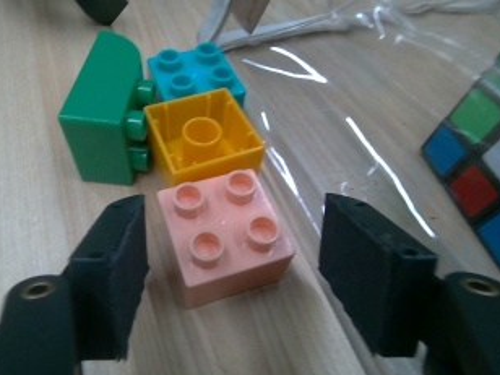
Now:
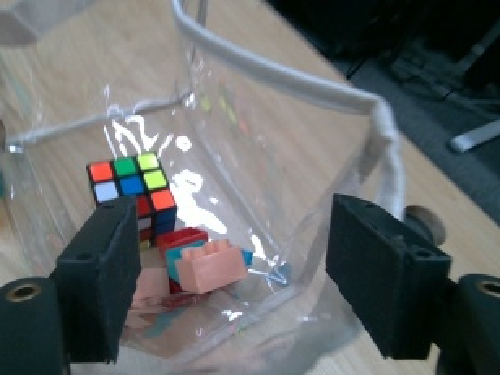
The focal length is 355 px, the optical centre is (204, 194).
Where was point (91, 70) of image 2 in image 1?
out of view
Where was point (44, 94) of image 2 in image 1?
out of view
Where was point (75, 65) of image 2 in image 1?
out of view
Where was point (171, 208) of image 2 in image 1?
out of view
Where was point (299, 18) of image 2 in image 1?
out of view
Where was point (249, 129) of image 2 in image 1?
out of view
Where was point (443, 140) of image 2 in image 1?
out of view
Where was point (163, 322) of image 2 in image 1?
out of view
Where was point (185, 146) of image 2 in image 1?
out of view
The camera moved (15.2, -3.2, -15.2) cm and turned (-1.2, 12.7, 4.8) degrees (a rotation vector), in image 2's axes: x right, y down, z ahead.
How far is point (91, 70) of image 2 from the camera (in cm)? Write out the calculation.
Match in image 1: out of view, so can't triangulate
Depth ≈ 40.4 cm
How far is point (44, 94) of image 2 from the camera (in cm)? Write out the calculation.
Match in image 1: out of view, so can't triangulate
Depth ≈ 37.2 cm
